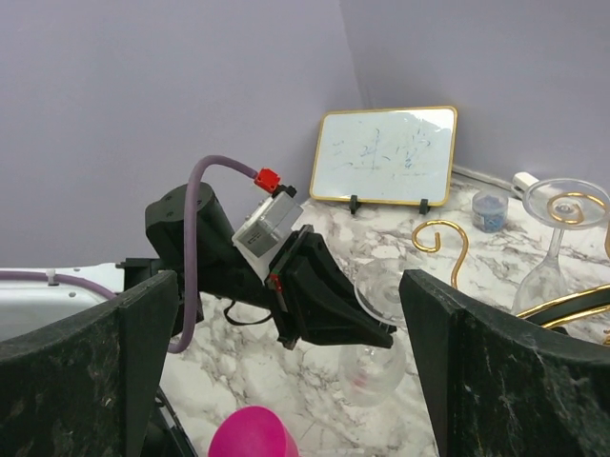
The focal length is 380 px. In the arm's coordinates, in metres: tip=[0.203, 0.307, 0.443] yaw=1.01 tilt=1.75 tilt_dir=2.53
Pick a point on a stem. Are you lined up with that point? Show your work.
Stem: pixel (558, 233)
Spot straight below the gripper: below the image
Gap right in the image ~ 0.209 m
Gap up in the image ~ 0.161 m
Image right, in the arm's axes = (cos(yaw), sin(yaw)) = (cos(1.01), sin(1.01)) = (0.532, 0.847)
Image up, in the arm's axes = (-sin(yaw), cos(yaw)) = (-0.847, 0.532)
Move = gap right * image right + gap up * image up = 0.209 * (0.532, 0.847) + 0.161 * (-0.847, 0.532) = (-0.025, 0.263) m
New position = tip + move = (0.203, 0.307) + (-0.025, 0.263) = (0.178, 0.570) m
Length of the move = sqrt((-0.025)**2 + 0.263**2) = 0.264 m
Lined up (within 0.02 m)? 0.264 >= 0.02, so no
